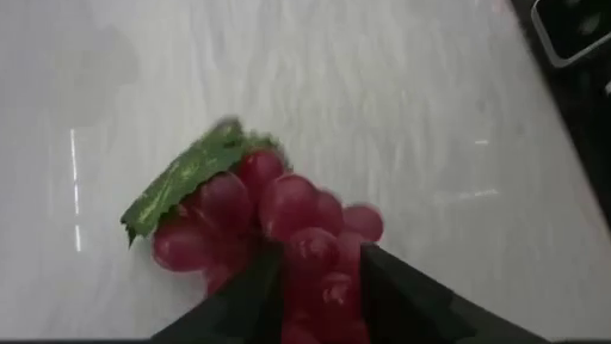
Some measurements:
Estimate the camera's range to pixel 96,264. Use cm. approximately 12.9 centimetres
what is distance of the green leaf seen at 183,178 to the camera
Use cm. approximately 11.6 centimetres
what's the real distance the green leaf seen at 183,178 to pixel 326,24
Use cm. approximately 12.0 centimetres
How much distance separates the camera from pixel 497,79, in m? approximately 0.216 metres
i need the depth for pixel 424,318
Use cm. approximately 6.6 centimetres
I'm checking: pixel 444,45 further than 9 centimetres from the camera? yes
